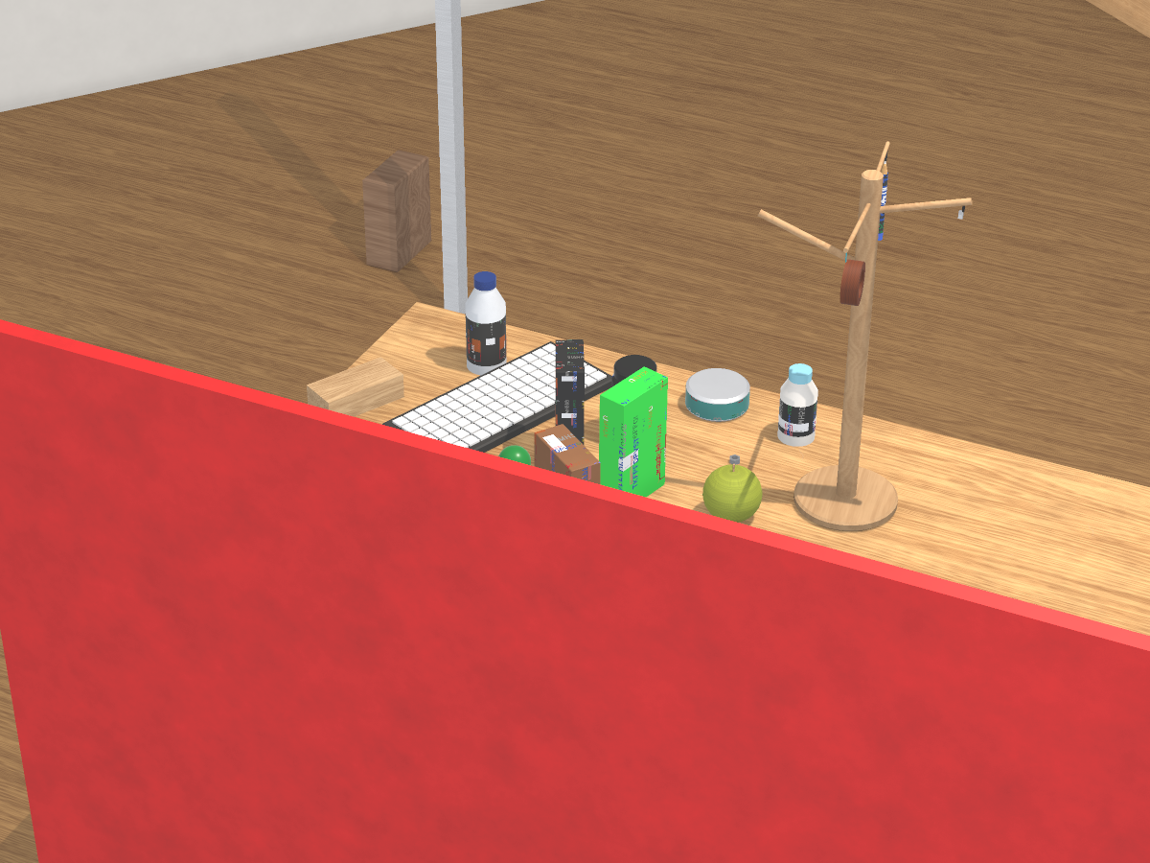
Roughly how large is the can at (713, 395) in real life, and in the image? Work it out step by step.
Physical size ≈ 8.3 cm
Edges: (685, 395), (748, 395)
Size in the image = 748 - 685 = 63 px
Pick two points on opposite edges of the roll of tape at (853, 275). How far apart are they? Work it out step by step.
Physical size ≈ 4.9 cm
Edges: (848, 304), (856, 260)
Size in the image = sqrt((856 - 848)^2 + (304 - 260)^2) = 45 px
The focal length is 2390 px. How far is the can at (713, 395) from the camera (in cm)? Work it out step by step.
Depth = focal length * physical size / size in the image = 2390 * 8.3 / 63 = 314.9 cm
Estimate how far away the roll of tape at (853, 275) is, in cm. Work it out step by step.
Depth = focal length * physical size / size in the image = 2390 * 4.9 / 45 = 260.2 cm
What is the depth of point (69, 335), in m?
4.851
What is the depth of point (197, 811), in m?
2.671
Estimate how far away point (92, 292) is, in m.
4.991
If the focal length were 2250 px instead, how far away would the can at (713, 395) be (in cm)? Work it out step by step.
Depth = focal length * physical size / size in the image = 2250 * 8.3 / 63 = 296.4 cm
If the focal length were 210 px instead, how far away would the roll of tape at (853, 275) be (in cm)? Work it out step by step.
Depth = focal length * physical size / size in the image = 210 * 4.9 / 45 = 22.9 cm
